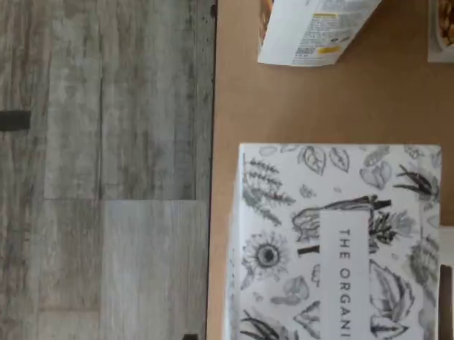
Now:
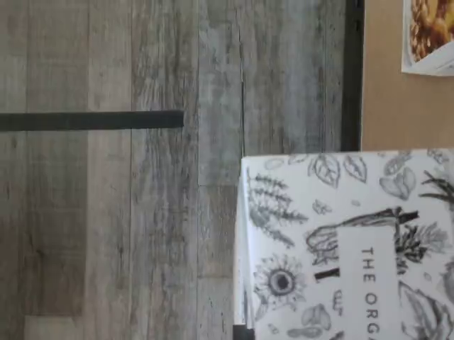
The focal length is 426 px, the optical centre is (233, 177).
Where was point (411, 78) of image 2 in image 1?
[269, 66]
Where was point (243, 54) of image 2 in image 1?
[103, 47]
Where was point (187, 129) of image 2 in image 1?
[34, 132]
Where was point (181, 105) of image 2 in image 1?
[29, 103]
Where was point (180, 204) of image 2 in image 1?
[22, 221]
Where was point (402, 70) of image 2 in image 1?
[257, 56]
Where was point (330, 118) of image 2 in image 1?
[202, 120]
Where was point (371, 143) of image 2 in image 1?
[223, 141]
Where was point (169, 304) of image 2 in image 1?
out of view
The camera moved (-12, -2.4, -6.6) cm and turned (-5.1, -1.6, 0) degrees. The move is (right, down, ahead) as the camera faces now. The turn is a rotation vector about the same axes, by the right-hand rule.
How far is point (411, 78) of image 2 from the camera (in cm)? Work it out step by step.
Match in image 1: (269, 66)
Lens distortion: small
Corrected for the turn = (269, 66) rotated by (5.1, 1.6, 0) degrees = (282, 24)
Disparity in x = 282 − 411 = -129 px
Pixels from centre = 282 − 233 = 49 px
Depth = (focal length × move right − pixels from centre × move ahead) / disparity = (426 × (-12) − 49 × (-6.6)) / (-129) = (-5112 − (-323.4)) / (-129) = -4788.6 / (-129) = 37.1 cm
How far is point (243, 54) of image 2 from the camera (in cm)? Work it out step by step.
Match in image 1: (103, 47)
Lens distortion: small
Corrected for the turn = (103, 47) rotated by (5.1, 1.6, 0) degrees = (112, 6)
Disparity in x = 112 − 243 = -131 px
Pixels from centre = 112 − 233 = -121 px
Depth = (focal length × move right − pixels from centre × move ahead) / disparity = (426 × (-12) − (-121) × (-6.6)) / (-131) = (-5112 − 798.6) / (-131) = -5910.6 / (-131) = 45.1 cm
